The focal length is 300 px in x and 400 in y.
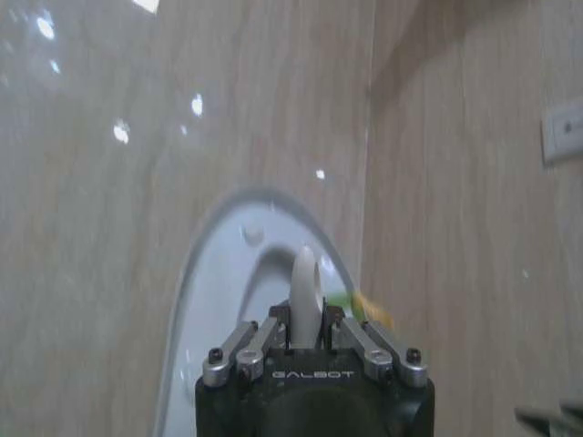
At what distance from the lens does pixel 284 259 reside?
573mm

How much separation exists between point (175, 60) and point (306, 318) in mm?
803

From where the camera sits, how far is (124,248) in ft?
2.140

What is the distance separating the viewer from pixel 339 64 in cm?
116.8

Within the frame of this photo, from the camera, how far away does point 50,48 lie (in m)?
0.648

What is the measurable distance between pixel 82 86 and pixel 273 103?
51.4 centimetres

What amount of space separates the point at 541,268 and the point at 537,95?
31.4 cm

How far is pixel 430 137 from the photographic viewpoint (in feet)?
3.063

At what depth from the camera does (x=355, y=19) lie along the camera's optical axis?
1.277 m

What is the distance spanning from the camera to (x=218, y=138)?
0.832 metres

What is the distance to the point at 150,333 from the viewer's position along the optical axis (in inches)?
25.63

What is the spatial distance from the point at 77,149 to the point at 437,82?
3.341 feet

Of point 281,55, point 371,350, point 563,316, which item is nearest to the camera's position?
point 371,350

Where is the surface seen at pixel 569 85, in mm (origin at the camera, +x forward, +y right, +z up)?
(637, 613, 227)

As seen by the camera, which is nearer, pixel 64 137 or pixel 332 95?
pixel 64 137

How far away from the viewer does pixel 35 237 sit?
0.573 meters

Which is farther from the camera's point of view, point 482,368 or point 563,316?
point 482,368

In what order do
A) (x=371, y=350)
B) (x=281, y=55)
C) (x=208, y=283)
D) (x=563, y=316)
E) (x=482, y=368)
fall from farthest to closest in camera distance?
(x=281, y=55) → (x=482, y=368) → (x=563, y=316) → (x=208, y=283) → (x=371, y=350)

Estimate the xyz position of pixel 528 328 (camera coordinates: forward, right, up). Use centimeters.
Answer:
(61.2, 50.2, -16.8)

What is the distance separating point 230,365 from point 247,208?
0.449 metres

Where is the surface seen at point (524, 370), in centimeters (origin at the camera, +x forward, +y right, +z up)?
(60.3, 48.5, -23.3)

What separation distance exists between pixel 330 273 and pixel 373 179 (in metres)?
0.597
